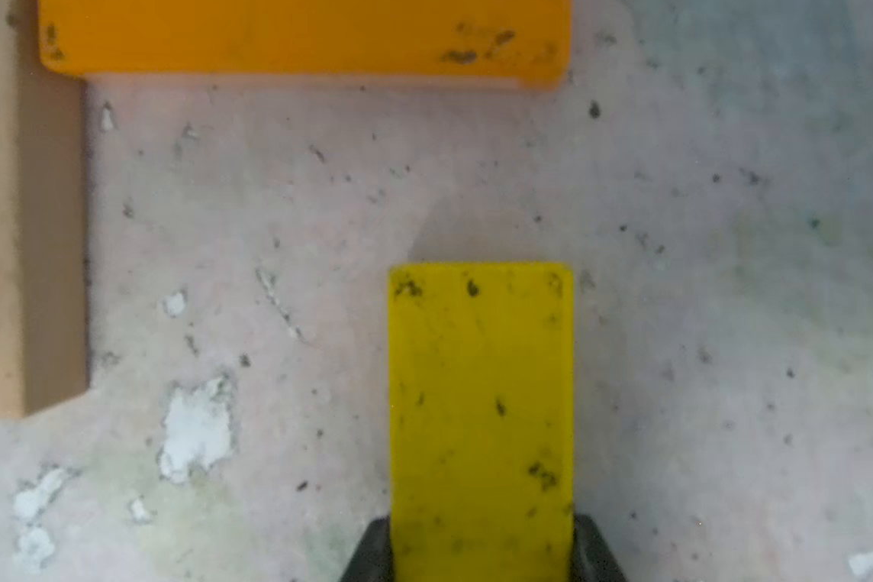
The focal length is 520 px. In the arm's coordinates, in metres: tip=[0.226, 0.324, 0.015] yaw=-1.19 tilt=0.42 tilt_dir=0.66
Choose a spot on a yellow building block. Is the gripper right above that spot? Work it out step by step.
Yellow building block: pixel (500, 439)
Going straight down, the gripper lands at: (473, 539)
Error right in the image: about 0.006 m
Error up in the image: about 0.025 m
Image right, in the arm's axes = (cos(yaw), sin(yaw)) = (cos(-1.19), sin(-1.19)) = (0.372, -0.928)
Image up, in the arm's axes = (-sin(yaw), cos(yaw)) = (0.928, 0.372)
Move = error right * image right + error up * image up = 0.006 * (0.372, -0.928) + 0.025 * (0.928, 0.372) = (0.025, 0.004) m
Goal = tip + move = (0.226, 0.324) + (0.025, 0.004) = (0.251, 0.328) m
Distance to move = sqrt(0.025^2 + 0.004^2) = 0.025 m
Lined up (within 0.02 m)? 0.025 >= 0.02, so no
